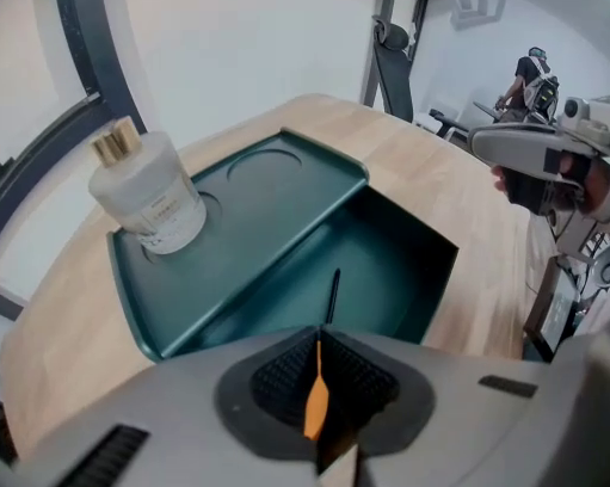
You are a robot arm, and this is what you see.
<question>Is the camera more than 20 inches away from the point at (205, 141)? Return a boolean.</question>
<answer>false</answer>
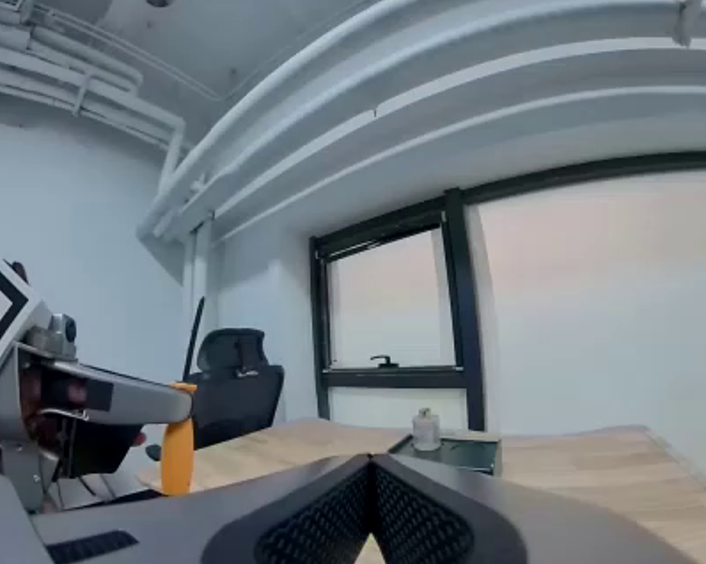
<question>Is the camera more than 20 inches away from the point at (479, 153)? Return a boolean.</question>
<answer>true</answer>
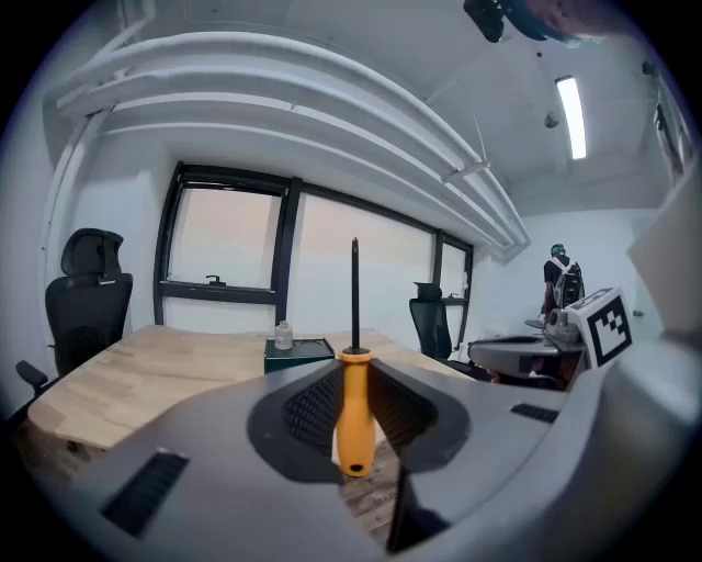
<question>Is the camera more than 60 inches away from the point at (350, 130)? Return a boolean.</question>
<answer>false</answer>
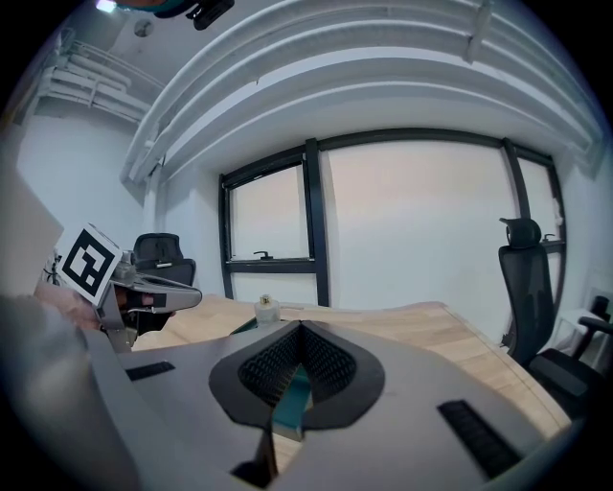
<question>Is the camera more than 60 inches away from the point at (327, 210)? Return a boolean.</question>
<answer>false</answer>
